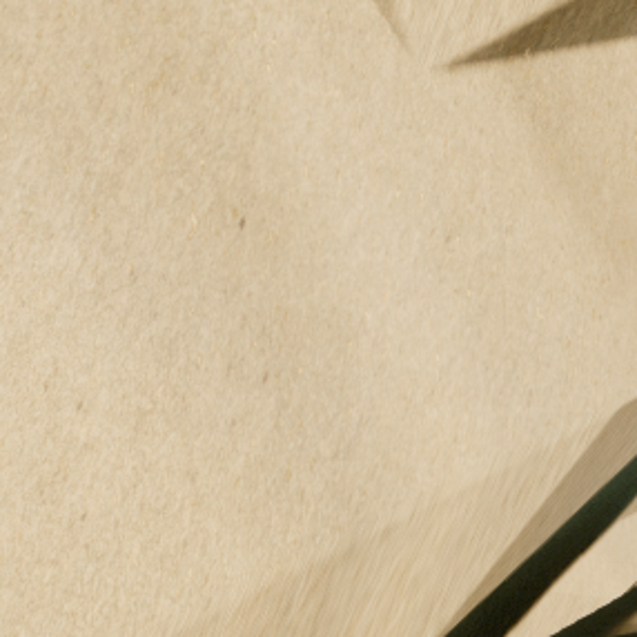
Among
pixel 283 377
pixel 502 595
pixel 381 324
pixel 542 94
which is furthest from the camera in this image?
pixel 502 595

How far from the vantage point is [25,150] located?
1307 mm

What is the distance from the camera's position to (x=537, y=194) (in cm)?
177

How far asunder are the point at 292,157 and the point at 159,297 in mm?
397

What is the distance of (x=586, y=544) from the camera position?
342cm

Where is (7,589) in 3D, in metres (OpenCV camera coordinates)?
(-0.47, 0.42, 1.12)

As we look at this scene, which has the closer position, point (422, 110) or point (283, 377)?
point (283, 377)

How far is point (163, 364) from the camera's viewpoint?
1.30 meters

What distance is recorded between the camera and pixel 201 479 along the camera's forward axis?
1.27 metres

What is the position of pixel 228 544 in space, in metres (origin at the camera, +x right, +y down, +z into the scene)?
(-0.16, 0.41, 1.26)

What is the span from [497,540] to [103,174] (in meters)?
1.10

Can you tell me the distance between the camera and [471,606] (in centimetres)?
166

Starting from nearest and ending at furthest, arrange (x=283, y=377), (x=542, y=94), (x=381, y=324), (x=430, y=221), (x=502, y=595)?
(x=283, y=377) < (x=381, y=324) < (x=430, y=221) < (x=542, y=94) < (x=502, y=595)

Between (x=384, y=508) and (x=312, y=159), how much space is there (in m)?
0.71

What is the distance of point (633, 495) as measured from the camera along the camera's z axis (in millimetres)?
3538

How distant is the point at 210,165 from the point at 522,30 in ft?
2.93

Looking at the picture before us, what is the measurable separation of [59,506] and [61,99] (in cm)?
67

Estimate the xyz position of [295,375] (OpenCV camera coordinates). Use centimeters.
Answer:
(-4, 12, 138)

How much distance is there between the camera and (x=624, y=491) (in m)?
3.26

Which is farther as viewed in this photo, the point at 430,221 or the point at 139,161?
the point at 430,221

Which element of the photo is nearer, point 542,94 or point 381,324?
point 381,324

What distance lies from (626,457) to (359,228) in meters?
1.19

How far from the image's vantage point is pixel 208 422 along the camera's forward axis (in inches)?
51.2
